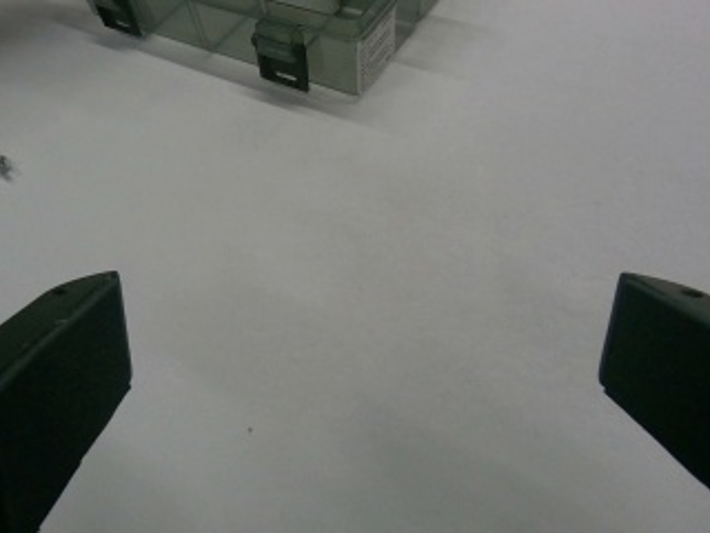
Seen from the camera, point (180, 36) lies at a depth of 10in.
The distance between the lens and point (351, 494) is 6in.
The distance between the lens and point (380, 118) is 9in.
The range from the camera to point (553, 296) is 7in.
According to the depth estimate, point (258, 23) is 8in from the camera.
